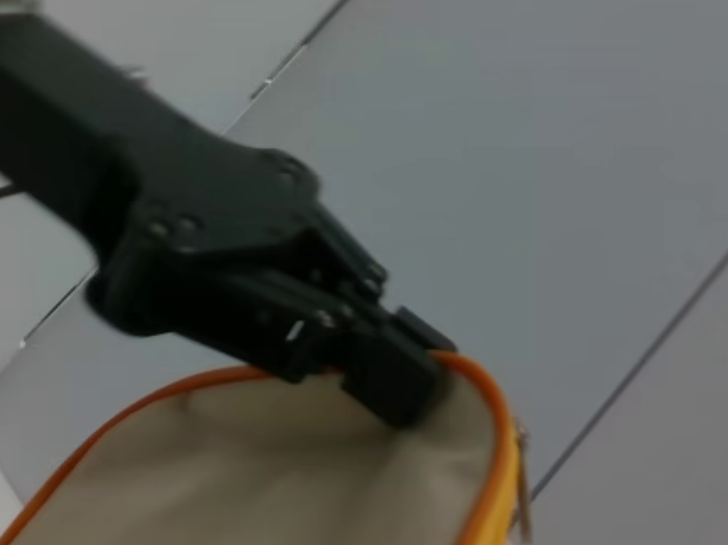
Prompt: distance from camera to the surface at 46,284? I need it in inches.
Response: 31.1 inches

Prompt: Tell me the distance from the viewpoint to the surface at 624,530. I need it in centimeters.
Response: 51.2 centimeters

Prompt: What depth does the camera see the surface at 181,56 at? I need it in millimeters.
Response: 768 millimeters

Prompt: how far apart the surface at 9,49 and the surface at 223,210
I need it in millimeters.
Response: 53 millimeters

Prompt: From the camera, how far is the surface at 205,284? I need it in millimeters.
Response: 176 millimeters

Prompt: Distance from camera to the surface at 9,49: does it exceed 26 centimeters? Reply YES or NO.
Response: NO

